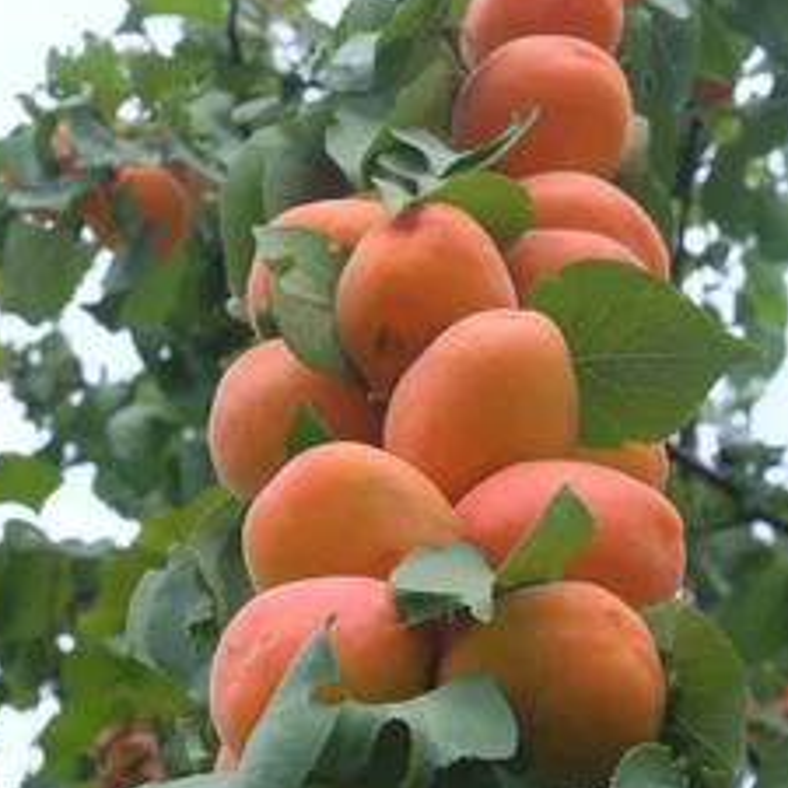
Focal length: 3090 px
(1) The cluster of apricot at (460, 436) is how far from the camera, in inches?
Solution: 27.8
(2) So how far away from us is the spot at pixel (464, 8) in this picture, in inches?
Solution: 37.0
(3) please estimate depth for the apricot at (565, 677)
Measure in inches.
Solution: 25.2
(4) Taking depth into account, what's the distance between the apricot at (565, 677) and the spot at pixel (425, 397), in inches?
Solution: 3.8
(5) depth of the spot at pixel (425, 397)
Measure in inches.
Solution: 27.9
(6) What's the camera depth reading for the spot at pixel (429, 593), in inches?
Solution: 25.1
(7) camera to the spot at pixel (502, 117) distance pls
Measure in inches.
Solution: 34.4
